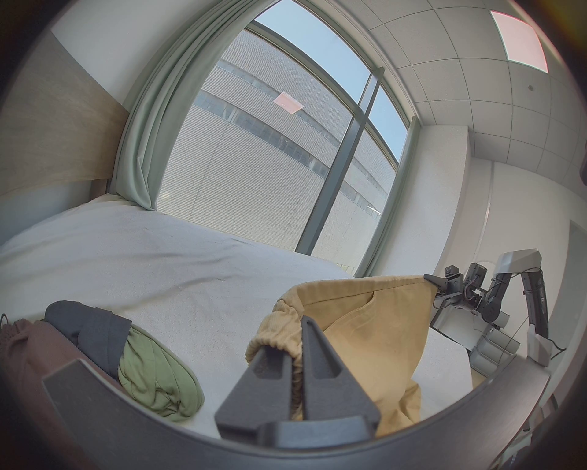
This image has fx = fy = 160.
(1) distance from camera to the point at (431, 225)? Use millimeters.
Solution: 1547 mm
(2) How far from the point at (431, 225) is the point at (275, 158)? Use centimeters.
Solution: 193.7 cm
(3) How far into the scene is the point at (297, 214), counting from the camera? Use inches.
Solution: 58.5 in
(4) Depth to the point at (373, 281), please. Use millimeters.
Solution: 166 mm
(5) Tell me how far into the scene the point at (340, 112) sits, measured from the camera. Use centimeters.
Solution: 135.4 cm
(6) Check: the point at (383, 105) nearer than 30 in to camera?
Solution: no
